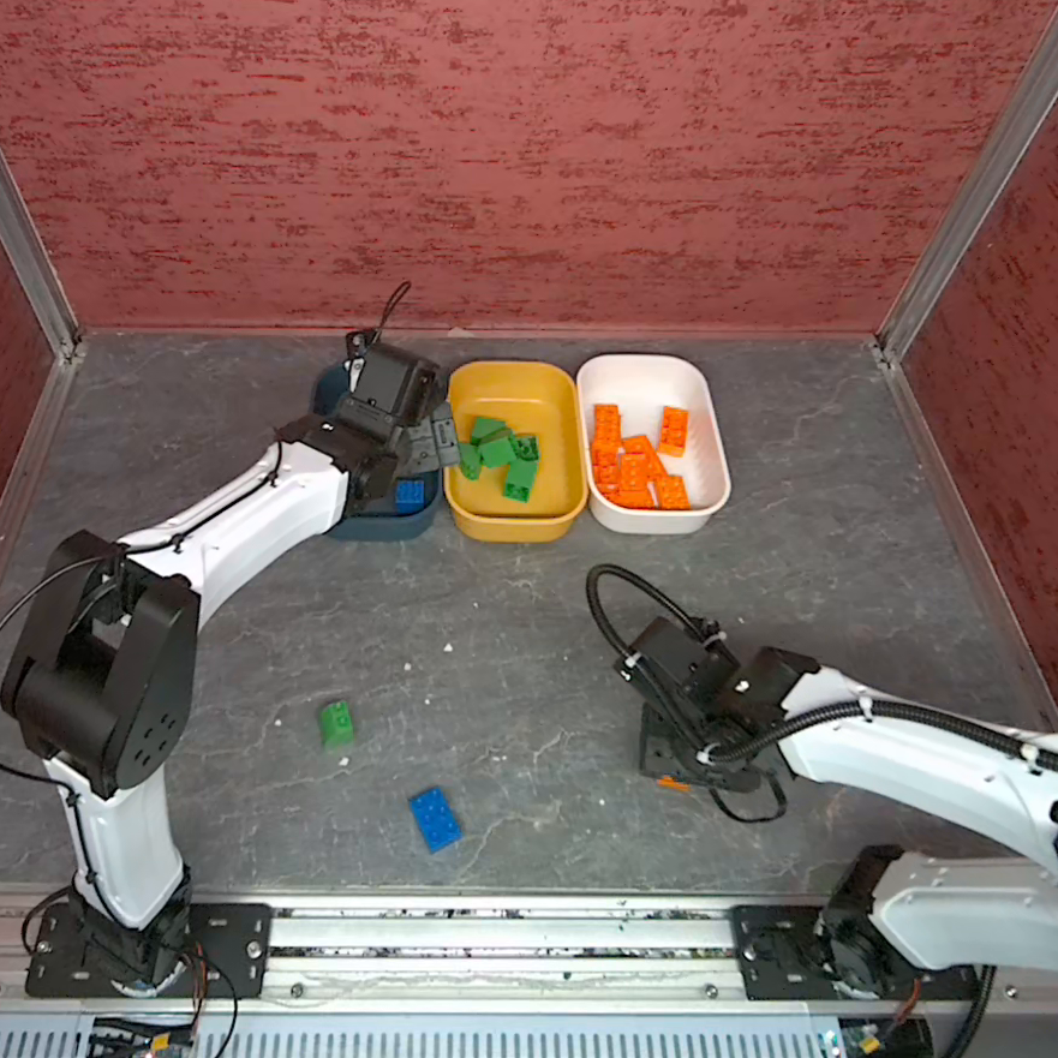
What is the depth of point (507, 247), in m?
1.148
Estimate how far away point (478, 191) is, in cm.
108.2
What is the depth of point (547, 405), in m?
1.147
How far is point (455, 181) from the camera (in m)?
1.065
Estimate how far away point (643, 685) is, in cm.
70.8
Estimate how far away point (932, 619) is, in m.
0.967
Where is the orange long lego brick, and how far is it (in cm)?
(669, 492), 104.6 cm
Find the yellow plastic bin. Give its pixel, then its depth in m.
(538, 400), 1.139 m
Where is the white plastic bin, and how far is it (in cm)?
(644, 387), 112.5 cm
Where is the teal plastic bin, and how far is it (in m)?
(383, 507), 1.020 m
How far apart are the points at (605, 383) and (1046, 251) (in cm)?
50.9
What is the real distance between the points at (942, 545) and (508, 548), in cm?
51.5
